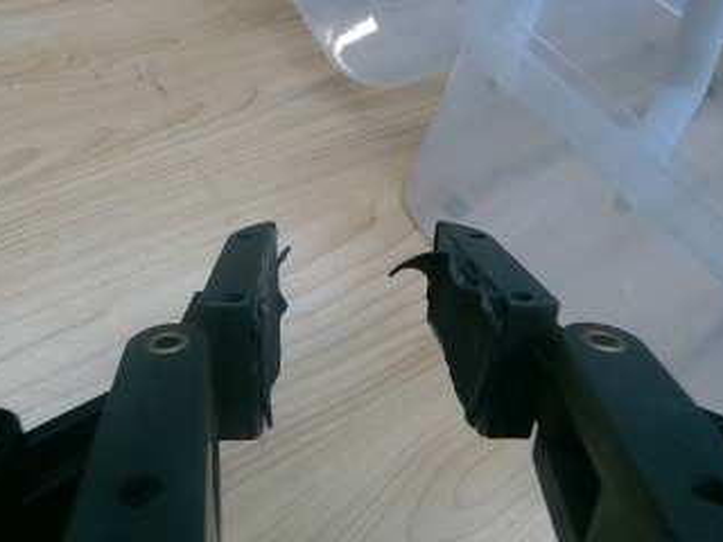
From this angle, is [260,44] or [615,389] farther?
[260,44]

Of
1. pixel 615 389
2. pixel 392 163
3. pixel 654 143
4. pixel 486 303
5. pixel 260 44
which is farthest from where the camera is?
pixel 260 44

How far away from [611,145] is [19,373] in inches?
8.27

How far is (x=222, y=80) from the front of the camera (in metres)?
0.271

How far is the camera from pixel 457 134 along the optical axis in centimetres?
20.5

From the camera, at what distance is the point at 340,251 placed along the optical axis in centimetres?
22.7

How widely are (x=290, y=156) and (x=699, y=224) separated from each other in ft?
0.581

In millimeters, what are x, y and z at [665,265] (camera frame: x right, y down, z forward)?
(100, -2, 170)

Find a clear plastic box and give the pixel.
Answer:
(608, 170)

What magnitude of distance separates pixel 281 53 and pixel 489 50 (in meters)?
0.166

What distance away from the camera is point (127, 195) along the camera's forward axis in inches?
8.55

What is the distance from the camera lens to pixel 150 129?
240mm

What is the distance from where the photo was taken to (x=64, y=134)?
0.227 metres

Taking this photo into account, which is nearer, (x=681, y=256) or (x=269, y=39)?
(x=681, y=256)

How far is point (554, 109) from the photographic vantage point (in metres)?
0.159

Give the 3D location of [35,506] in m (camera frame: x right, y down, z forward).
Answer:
(-0.040, 0.029, 0.057)

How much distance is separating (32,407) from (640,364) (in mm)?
182

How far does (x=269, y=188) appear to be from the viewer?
0.781ft
